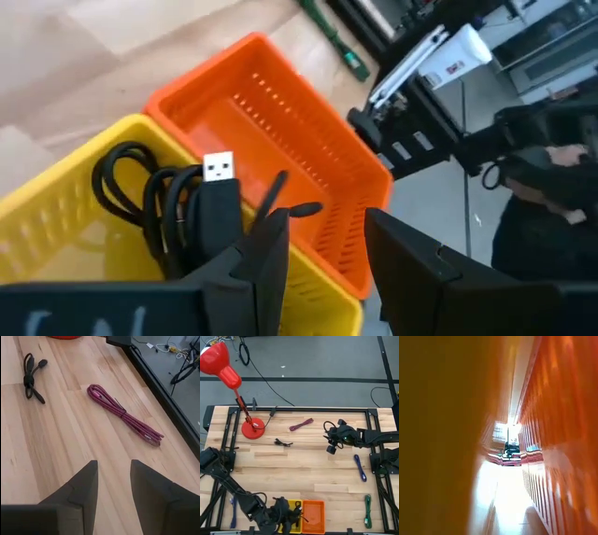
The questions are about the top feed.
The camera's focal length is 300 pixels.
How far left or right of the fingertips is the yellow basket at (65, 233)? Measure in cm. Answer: Left by 12.1 centimetres.
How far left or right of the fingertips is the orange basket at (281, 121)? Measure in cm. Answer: Left by 2.8 centimetres.
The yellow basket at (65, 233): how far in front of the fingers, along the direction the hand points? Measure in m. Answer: 0.025 metres.
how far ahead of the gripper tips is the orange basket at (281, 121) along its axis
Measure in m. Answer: 0.152 metres.
